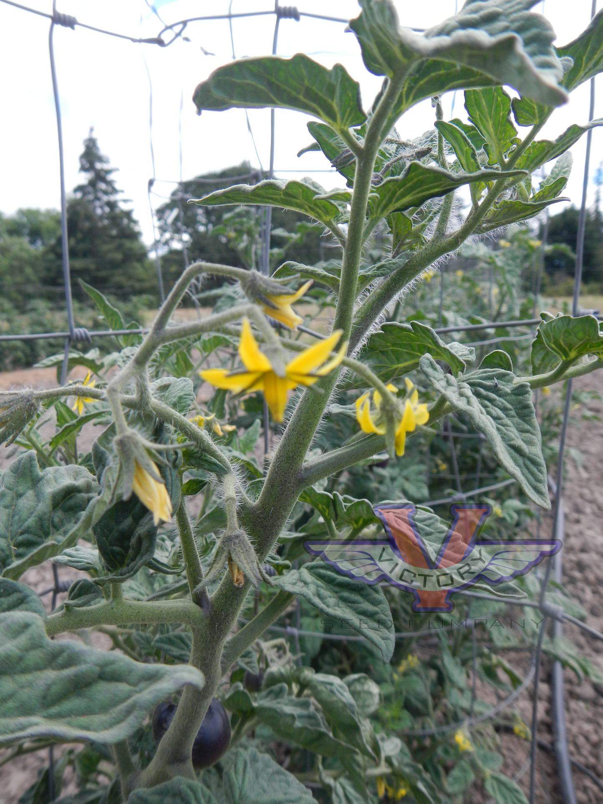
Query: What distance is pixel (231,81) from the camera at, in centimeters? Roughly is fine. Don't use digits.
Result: fourteen centimetres
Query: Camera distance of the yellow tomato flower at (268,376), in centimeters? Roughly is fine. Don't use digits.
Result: twelve centimetres
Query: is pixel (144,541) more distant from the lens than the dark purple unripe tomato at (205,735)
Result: no
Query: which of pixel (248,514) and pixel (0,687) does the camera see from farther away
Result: pixel (248,514)
